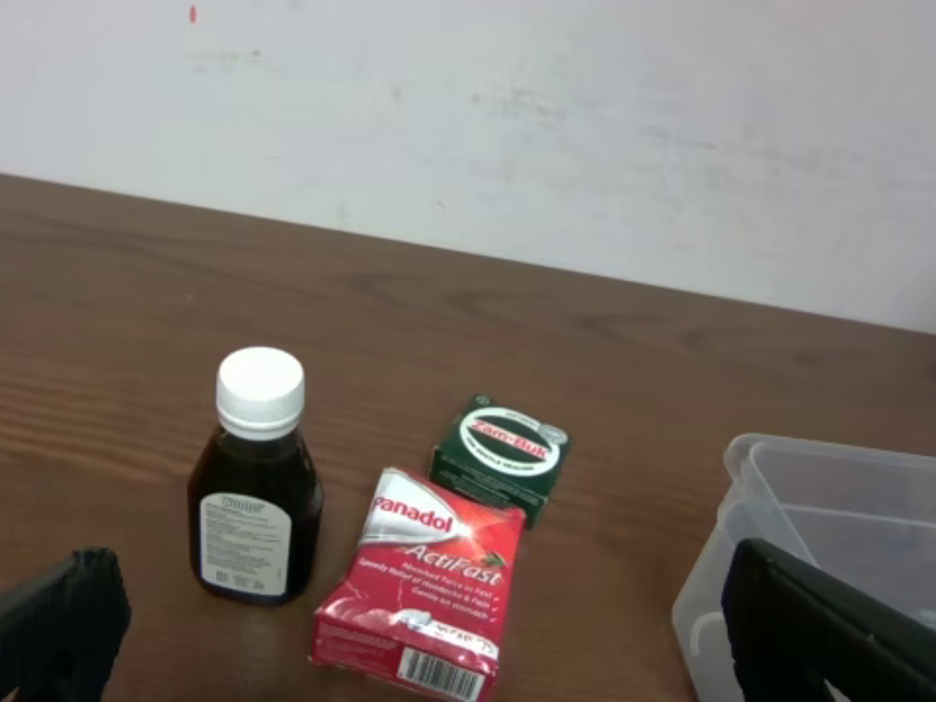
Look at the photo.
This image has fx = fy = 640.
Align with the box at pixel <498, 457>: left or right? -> Right.
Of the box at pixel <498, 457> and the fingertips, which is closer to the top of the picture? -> The box at pixel <498, 457>.
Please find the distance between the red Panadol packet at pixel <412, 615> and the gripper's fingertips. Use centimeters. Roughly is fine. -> 16 cm.
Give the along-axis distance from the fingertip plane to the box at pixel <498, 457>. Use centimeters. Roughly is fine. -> 20 cm.
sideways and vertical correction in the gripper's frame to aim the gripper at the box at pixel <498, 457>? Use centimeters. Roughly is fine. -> 5 cm right, 12 cm down.
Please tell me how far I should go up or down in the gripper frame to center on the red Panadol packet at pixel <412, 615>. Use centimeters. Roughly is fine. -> 12 cm down.
